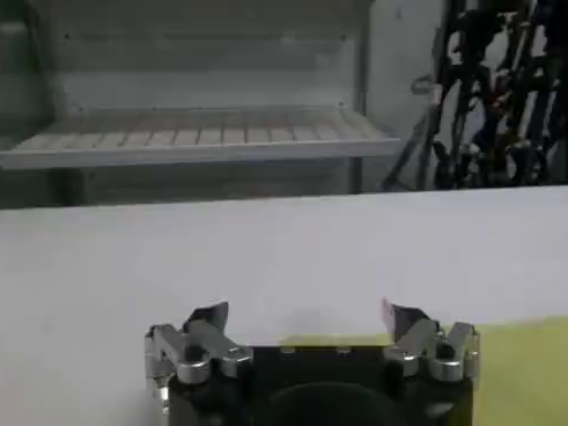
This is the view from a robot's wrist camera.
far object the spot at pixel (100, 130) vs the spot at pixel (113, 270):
The spot at pixel (100, 130)
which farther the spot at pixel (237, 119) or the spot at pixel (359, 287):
The spot at pixel (237, 119)
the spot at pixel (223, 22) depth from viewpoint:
108 cm
